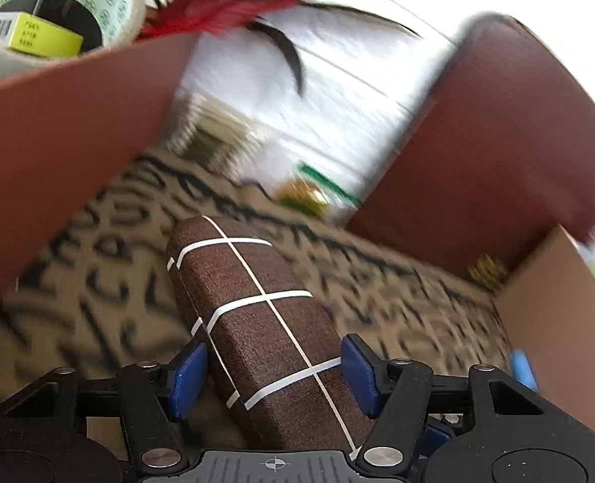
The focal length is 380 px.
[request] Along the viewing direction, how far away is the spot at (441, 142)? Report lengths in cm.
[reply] 30.9 centimetres
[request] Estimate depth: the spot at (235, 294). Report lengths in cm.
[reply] 15.7 centimetres
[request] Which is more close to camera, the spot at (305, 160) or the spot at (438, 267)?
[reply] the spot at (305, 160)
